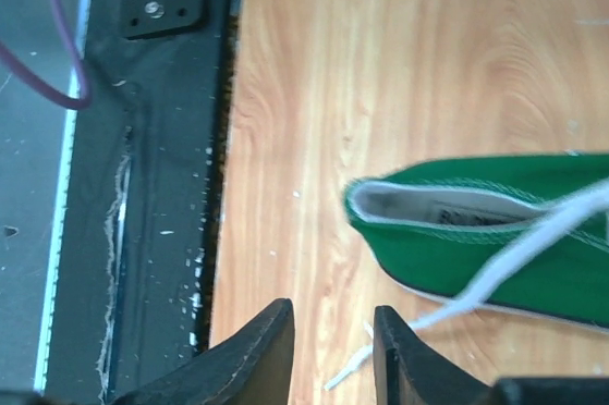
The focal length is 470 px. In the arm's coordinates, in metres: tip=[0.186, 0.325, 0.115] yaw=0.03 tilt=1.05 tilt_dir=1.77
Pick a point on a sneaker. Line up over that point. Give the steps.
Sneaker: pixel (558, 220)
Spot straight below the gripper: (398, 317)
Error right in the image ≈ 0.073 m
Error up in the image ≈ 0.033 m
Image right, in the arm's axes = (cos(yaw), sin(yaw)) = (cos(0.03), sin(0.03)) = (1.000, 0.030)
Image up, in the arm's axes = (-sin(yaw), cos(yaw)) = (-0.030, 1.000)
Move = error right × image right + error up × image up = 0.073 × (1.000, 0.030) + 0.033 × (-0.030, 1.000) = (0.072, 0.035) m
Goal = tip + move = (0.186, 0.325) + (0.072, 0.035) = (0.258, 0.360) m
Length of the move = √(0.072² + 0.035²) = 0.080 m
Lined up to begin with (within 0.02 m)? 0.080 ≥ 0.02, so no
